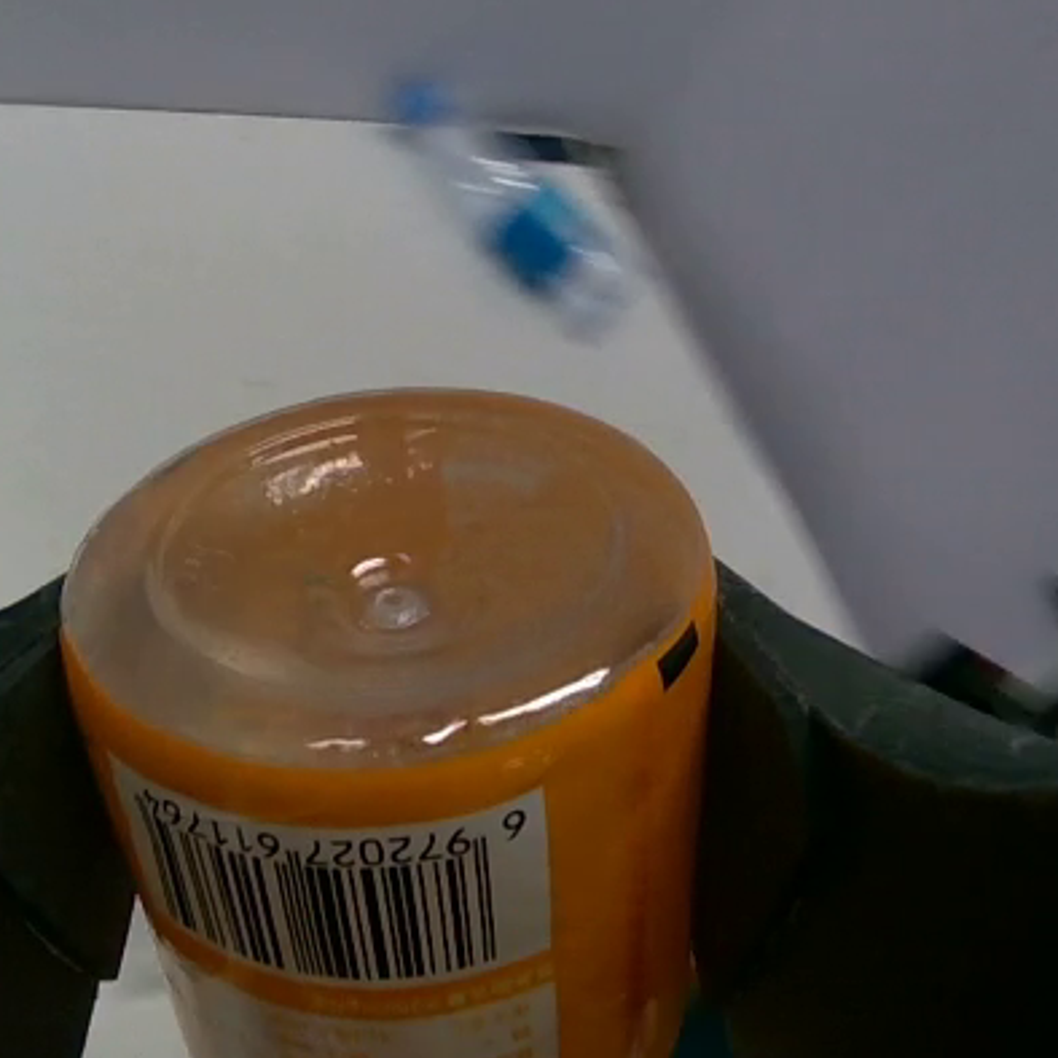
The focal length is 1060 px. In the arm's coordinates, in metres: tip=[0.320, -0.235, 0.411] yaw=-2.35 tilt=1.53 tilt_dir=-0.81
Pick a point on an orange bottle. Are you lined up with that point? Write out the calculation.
Orange bottle: at (393, 694)
Where the gripper would land, going straight down: (417, 552)
Error right in the picture ~ -0.023 m
Error up in the picture ~ -0.041 m
Picture right, in the arm's axes = (cos(yaw), sin(yaw)) = (cos(-2.35), sin(-2.35)) = (-0.703, -0.711)
Picture up, in the arm's axes = (-sin(yaw), cos(yaw)) = (0.711, -0.703)
Move = error right * picture right + error up * picture up = -0.023 * (-0.703, -0.711) + (-0.041) * (0.711, -0.703) = (-0.013, 0.045) m
Target = tip + move = (0.320, -0.235) + (-0.013, 0.045) = (0.307, -0.190) m
Length of the move = sqrt((-0.013)**2 + 0.045**2) = 0.047 m
Lined up (within 0.02 m)? 0.047 >= 0.02, so no
